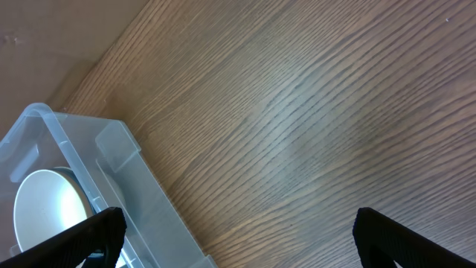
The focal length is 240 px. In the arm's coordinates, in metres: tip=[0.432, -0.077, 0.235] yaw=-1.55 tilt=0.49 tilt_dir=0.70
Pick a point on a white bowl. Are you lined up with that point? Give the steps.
White bowl: at (52, 208)
Going straight down, the gripper lands at: (295, 150)
Gap right in the picture ≈ -0.374 m
Gap up in the picture ≈ -0.102 m
Picture right, in the arm's axes = (cos(yaw), sin(yaw)) = (cos(-1.55), sin(-1.55)) = (0.021, -1.000)
Picture up, in the arm's axes = (-sin(yaw), cos(yaw)) = (1.000, 0.021)
Move = gap right × picture right + gap up × picture up = -0.374 × (0.021, -1.000) + (-0.102) × (1.000, 0.021) = (-0.110, 0.372) m
Target = tip + move = (0.432, -0.077) + (-0.110, 0.372) = (0.322, 0.295) m
Length of the move = √((-0.110)² + 0.372²) = 0.388 m
Lined up (within 0.02 m)? 0.388 ≥ 0.02, so no
